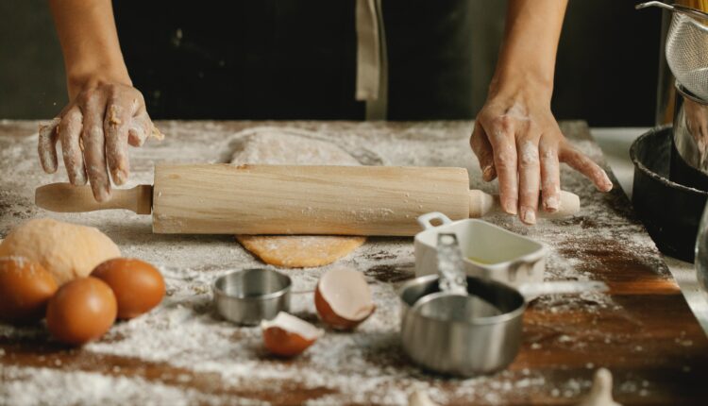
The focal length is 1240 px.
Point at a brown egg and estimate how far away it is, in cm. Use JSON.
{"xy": [132, 284], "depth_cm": 89.4}
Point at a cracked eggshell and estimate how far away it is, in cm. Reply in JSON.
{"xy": [344, 298], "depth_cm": 91.5}
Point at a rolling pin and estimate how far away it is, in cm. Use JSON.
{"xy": [288, 198], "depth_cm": 104.8}
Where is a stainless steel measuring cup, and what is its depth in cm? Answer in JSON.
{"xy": [469, 322], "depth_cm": 81.8}
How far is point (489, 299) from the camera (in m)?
0.884
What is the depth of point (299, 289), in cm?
97.2
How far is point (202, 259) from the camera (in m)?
1.032
